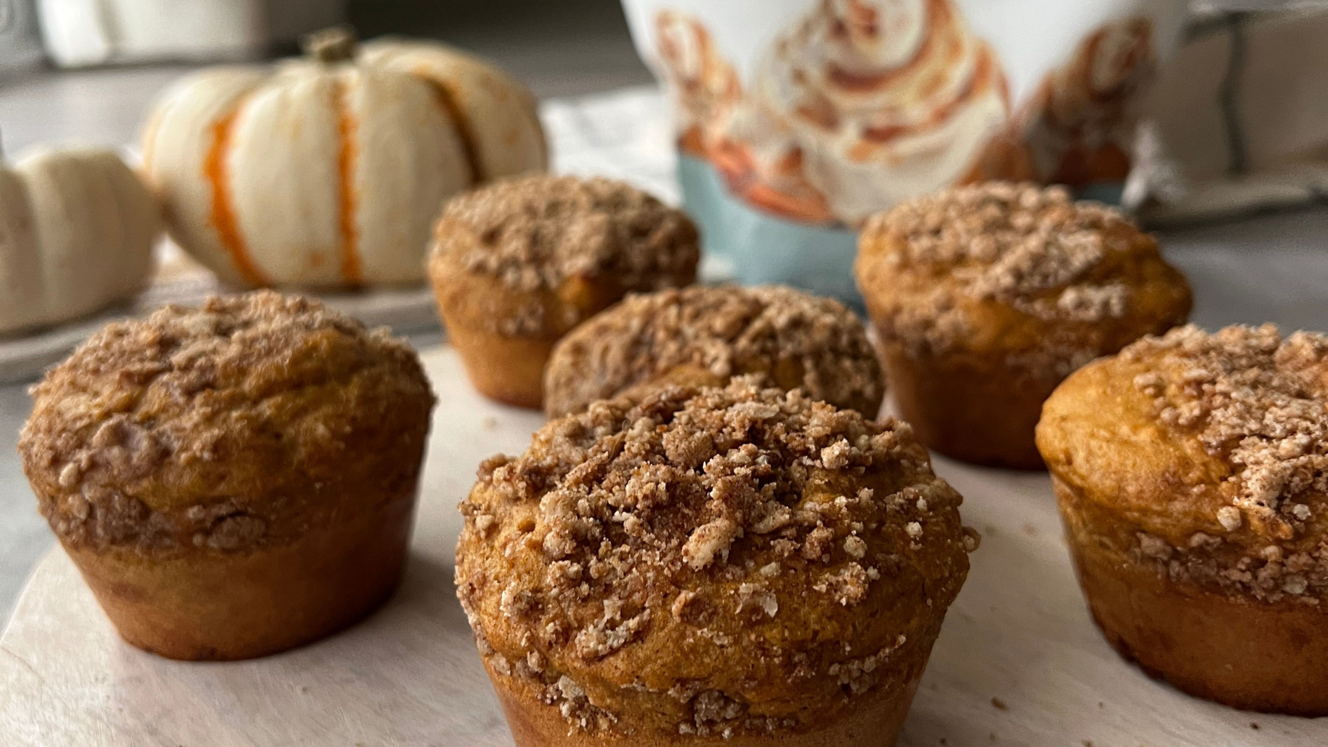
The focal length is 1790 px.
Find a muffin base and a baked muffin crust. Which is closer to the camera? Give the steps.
Muffin base: at (251, 589), depth ≈ 30.8 cm
Baked muffin crust: at (708, 561), depth ≈ 26.0 cm
Depths: 26.0 < 30.8
Closer: baked muffin crust
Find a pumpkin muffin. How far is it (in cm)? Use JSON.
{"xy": [230, 471], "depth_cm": 29.6}
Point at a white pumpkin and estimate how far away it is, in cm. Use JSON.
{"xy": [331, 157], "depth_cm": 47.5}
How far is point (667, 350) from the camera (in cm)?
33.7
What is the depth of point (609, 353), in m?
0.343
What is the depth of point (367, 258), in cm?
48.9
